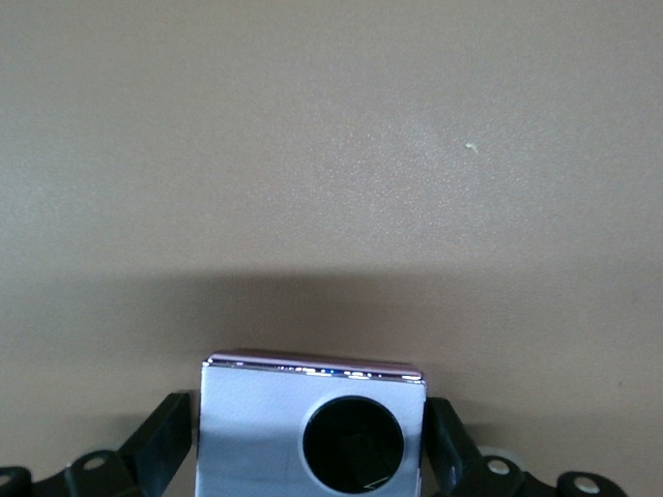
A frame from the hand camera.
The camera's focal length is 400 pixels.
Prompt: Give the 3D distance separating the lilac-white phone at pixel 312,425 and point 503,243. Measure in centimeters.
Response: I'd say 8.9 centimeters.

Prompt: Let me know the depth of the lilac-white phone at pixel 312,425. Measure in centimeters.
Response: Estimated at 12.7 centimeters.

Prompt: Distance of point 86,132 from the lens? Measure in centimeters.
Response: Roughly 14.4 centimeters.

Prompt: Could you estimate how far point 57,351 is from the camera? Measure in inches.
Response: About 5.8 inches from the camera.

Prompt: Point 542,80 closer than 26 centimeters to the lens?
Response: yes

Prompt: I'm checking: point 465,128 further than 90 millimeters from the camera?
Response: yes

